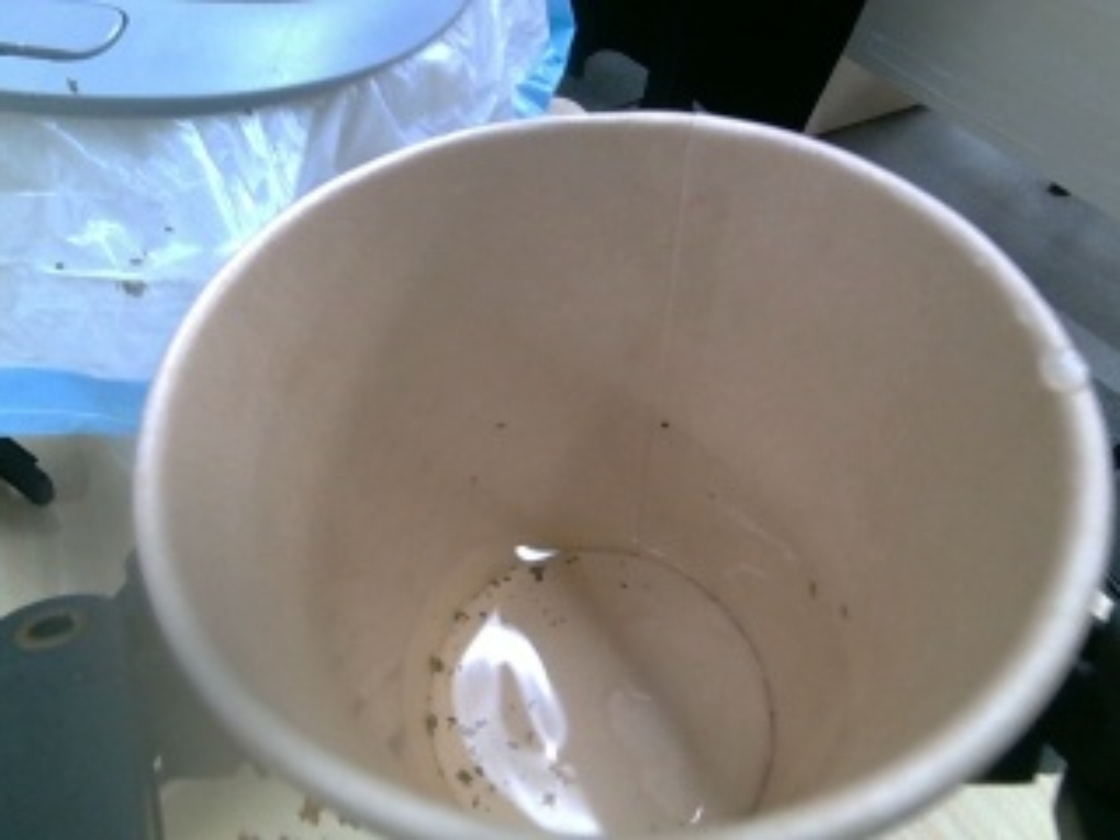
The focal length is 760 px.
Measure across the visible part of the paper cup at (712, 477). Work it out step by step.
Physical size ≈ 8.7 cm
Edges: (138, 477), (1107, 477)
Size in the image = 1107 − 138 = 969 px
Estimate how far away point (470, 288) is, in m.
0.12
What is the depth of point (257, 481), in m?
0.09
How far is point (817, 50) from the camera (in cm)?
124.7
